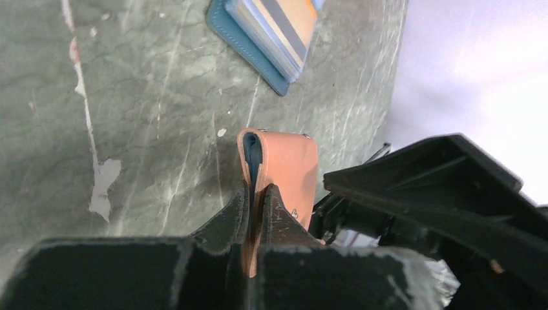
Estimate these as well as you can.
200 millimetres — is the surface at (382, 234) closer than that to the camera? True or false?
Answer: false
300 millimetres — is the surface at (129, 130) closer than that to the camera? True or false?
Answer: true
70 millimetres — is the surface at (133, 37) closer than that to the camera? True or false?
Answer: false
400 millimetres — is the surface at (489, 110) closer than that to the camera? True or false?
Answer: false
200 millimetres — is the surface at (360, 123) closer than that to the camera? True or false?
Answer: false
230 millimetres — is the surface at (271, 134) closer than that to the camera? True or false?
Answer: true
